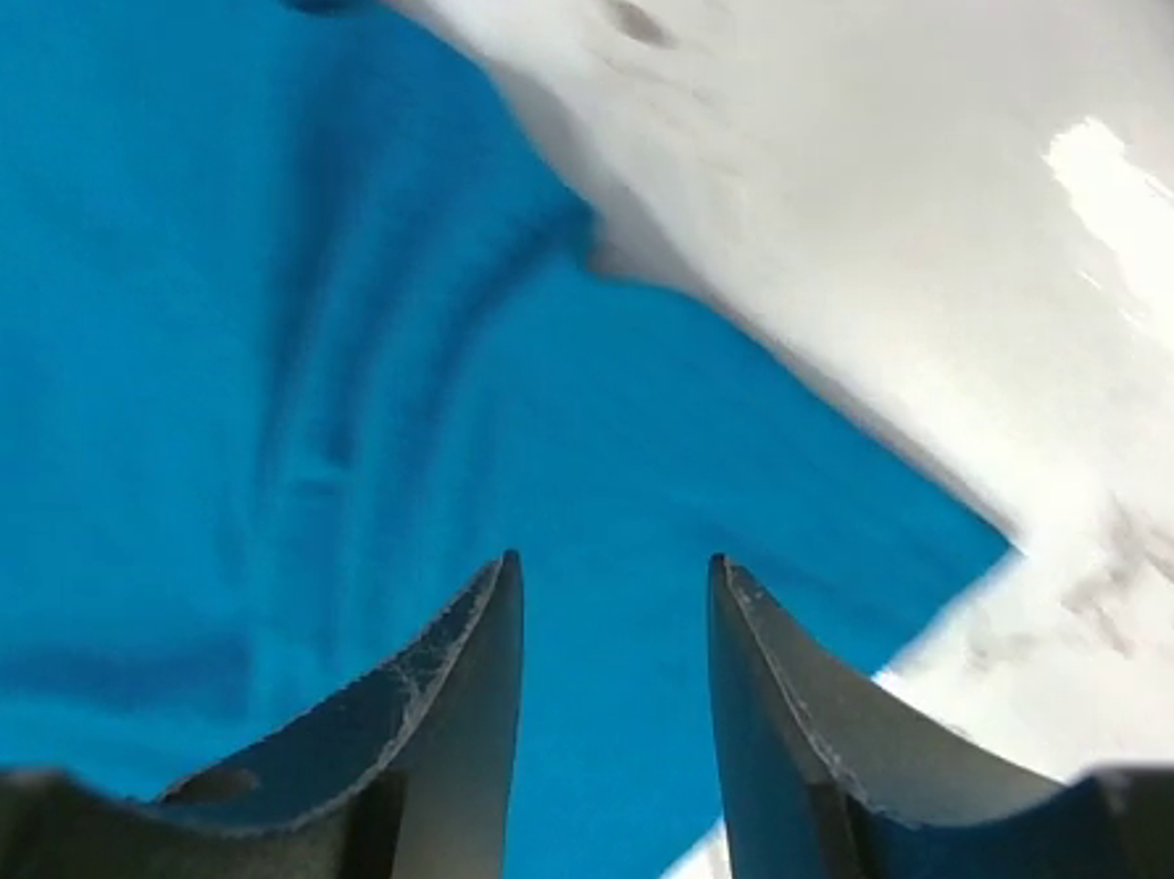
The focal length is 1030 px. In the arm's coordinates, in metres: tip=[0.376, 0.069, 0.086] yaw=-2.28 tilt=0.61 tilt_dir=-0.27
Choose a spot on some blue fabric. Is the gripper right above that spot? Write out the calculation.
Blue fabric: pixel (204, 335)
Spot straight below the gripper: (713, 433)
Offset right in the image ≈ -0.122 m
Offset up in the image ≈ 0.014 m
Image right, in the arm's axes = (cos(yaw), sin(yaw)) = (cos(-2.28), sin(-2.28)) = (-0.651, -0.759)
Image up, in the arm's axes = (-sin(yaw), cos(yaw)) = (0.759, -0.651)
Move = offset right · image right + offset up · image up = -0.122 · (-0.651, -0.759) + 0.014 · (0.759, -0.651) = (0.090, 0.083) m
Target = tip + move = (0.376, 0.069) + (0.090, 0.083) = (0.466, 0.152) m
Length of the move = √(0.090² + 0.083²) = 0.122 m
Lined up (within 0.02 m)? 0.122 ≥ 0.02, so no
